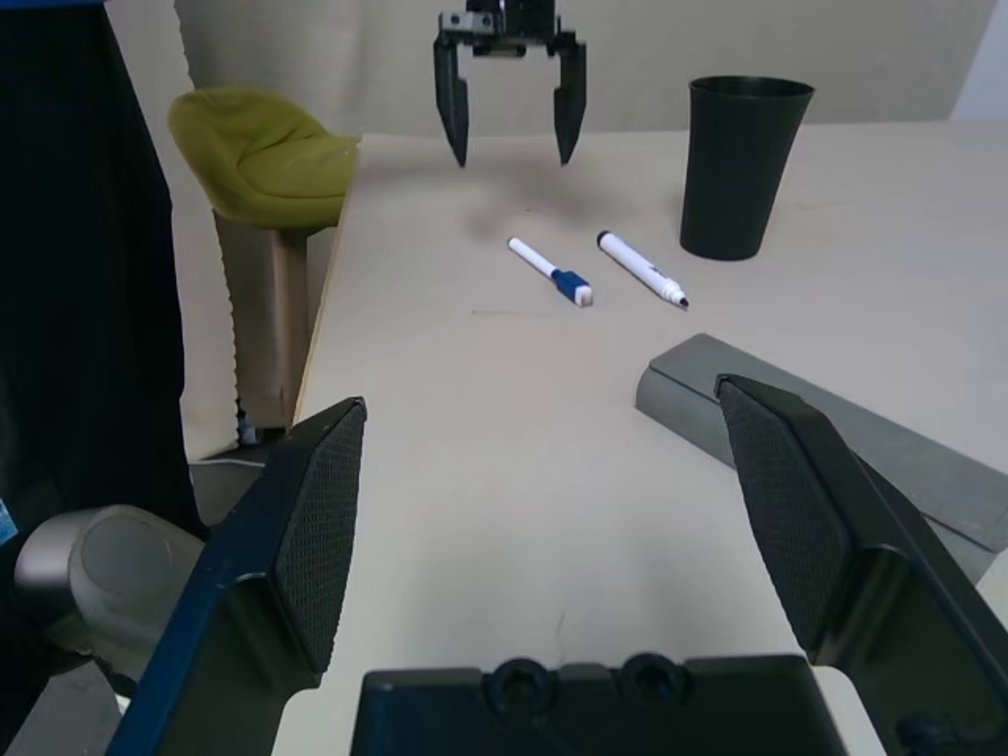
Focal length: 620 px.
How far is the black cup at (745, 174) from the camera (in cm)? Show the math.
True span ≈ 13.0 cm
Endpoints: (740, 259), (752, 78)
Apparent span = √((752 - 740)² + (259 - 78)²) = 181 px
Distance = focal length · true span / apparent span = 620 · 13.0 / 181 = 44.5 cm
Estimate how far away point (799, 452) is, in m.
0.094
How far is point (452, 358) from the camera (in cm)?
36.9
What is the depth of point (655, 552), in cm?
25.0
